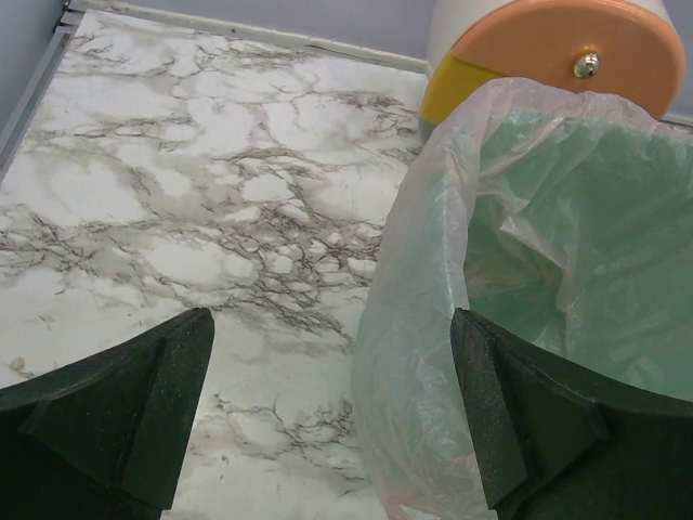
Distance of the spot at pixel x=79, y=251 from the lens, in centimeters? Maybe 41.1 centimeters.
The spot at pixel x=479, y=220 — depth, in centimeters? Its depth is about 29.3 centimeters.
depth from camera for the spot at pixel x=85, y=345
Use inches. Looks like 14.8 inches.
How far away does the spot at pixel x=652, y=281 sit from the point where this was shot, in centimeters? About 29.9 centimeters from the camera.
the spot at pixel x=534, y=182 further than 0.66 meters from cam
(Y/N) N
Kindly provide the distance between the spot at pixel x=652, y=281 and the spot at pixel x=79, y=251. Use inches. About 19.4 inches apart.
